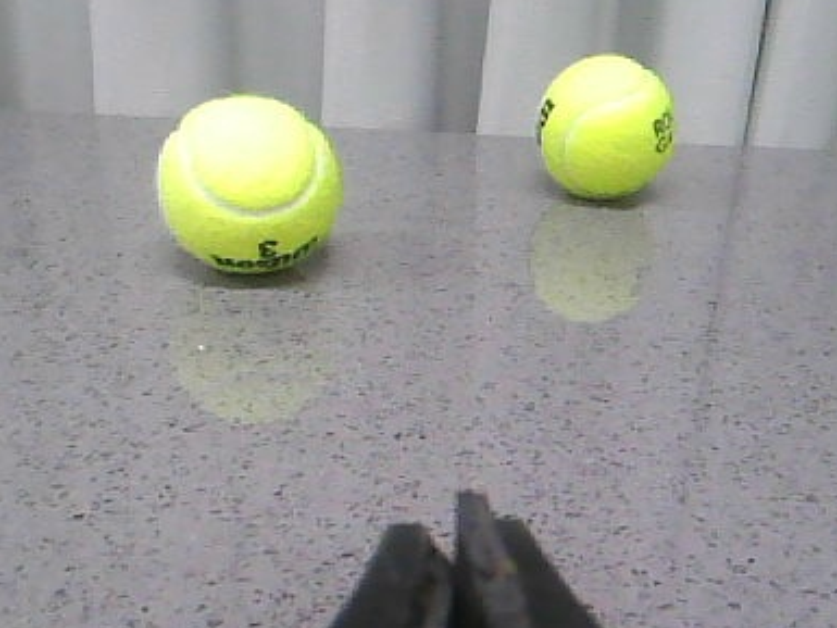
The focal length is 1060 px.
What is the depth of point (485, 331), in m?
0.376
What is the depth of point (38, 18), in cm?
63.1
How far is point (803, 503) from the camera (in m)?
0.281
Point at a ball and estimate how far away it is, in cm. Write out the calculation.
Location: (246, 183)
Edge pixels: (157, 183), (342, 183)
Apparent size = 342 - 157 = 185 px
True size ≈ 6.7 cm
Distance = focal length · true size / apparent size = 1060 · 6.7 / 185 = 38.4 cm
